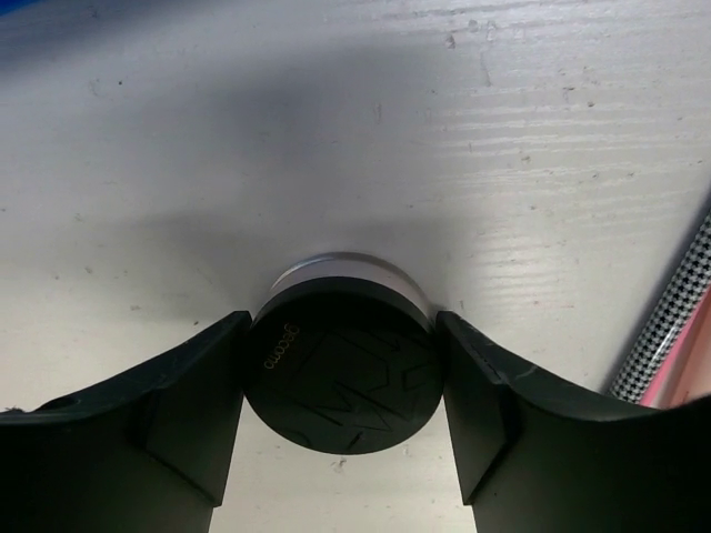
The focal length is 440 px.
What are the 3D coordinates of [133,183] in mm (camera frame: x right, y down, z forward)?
(-71, -28, 136)

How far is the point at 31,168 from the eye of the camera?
5.37 inches

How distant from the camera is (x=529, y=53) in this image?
0.367 feet

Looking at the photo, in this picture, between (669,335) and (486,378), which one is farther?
(669,335)

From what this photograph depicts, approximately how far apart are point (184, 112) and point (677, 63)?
0.133 metres

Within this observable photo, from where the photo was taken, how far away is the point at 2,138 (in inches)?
5.22

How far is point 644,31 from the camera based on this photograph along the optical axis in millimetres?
108

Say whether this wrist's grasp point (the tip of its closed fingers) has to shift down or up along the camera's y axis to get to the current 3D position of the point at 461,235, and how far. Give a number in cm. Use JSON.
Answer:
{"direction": "up", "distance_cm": 2.8}

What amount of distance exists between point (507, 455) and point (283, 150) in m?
0.098

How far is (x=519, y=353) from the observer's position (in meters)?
0.153

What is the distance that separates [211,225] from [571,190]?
0.111m

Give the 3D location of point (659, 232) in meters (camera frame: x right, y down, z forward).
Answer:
(0.091, -0.012, 0.130)

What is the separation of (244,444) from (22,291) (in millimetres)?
103

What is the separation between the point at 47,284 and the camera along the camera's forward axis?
156 mm

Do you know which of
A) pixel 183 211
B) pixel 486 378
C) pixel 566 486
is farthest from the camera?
pixel 183 211

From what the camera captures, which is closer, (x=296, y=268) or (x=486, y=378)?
(x=486, y=378)

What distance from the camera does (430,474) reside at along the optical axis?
0.184 metres

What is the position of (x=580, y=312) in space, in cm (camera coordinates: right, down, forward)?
(7.4, 1.3, 14.4)

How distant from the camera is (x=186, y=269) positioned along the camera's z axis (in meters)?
0.148

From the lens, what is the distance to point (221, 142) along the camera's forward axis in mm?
128

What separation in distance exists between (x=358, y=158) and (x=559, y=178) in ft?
0.192

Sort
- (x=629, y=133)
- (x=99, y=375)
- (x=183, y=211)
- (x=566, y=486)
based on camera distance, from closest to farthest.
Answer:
(x=566, y=486)
(x=629, y=133)
(x=183, y=211)
(x=99, y=375)

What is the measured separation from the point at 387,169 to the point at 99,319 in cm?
12.0

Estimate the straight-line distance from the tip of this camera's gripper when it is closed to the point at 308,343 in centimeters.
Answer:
2.6

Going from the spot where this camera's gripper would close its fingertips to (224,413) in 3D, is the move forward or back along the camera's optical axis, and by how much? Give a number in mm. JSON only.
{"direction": "back", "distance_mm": 32}

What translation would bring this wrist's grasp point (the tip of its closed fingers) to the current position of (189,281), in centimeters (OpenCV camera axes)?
(-5.3, -1.3, 0.1)

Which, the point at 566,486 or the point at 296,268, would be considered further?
the point at 296,268
